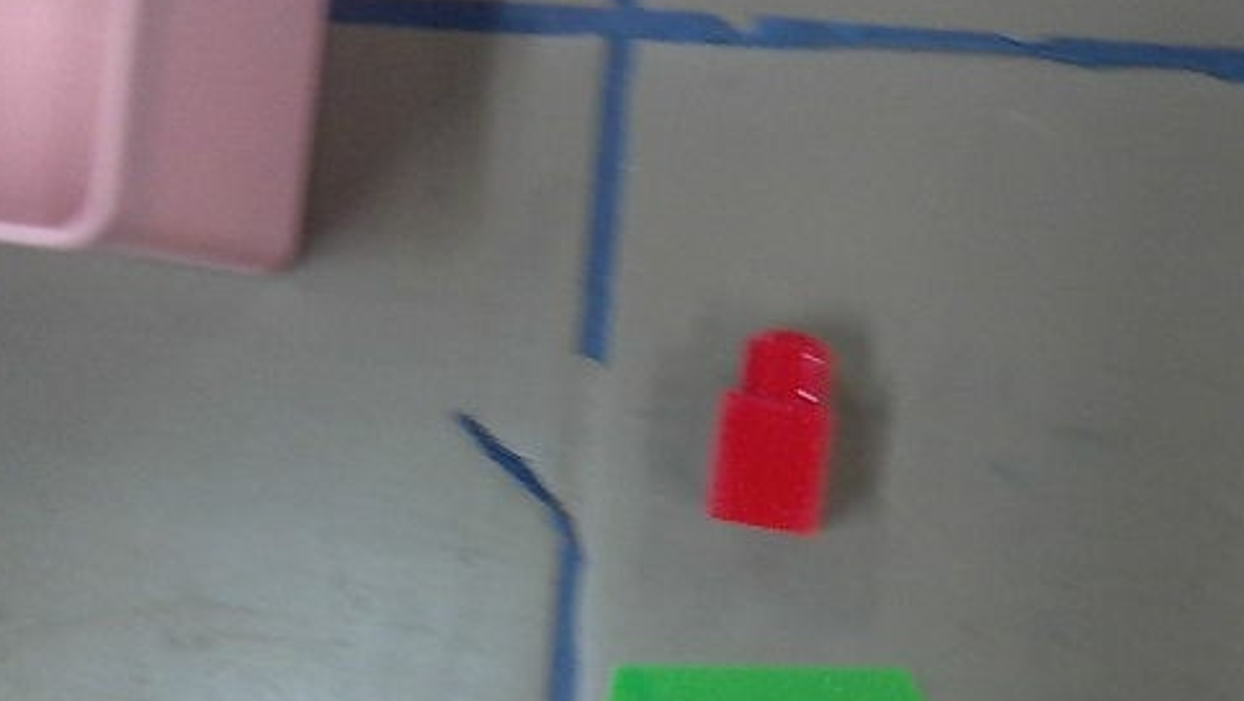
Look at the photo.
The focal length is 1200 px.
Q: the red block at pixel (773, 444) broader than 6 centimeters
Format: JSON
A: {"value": false}
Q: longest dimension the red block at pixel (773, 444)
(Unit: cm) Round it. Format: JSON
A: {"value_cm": 6}
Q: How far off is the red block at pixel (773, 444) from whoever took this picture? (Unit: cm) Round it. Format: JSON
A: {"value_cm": 34}
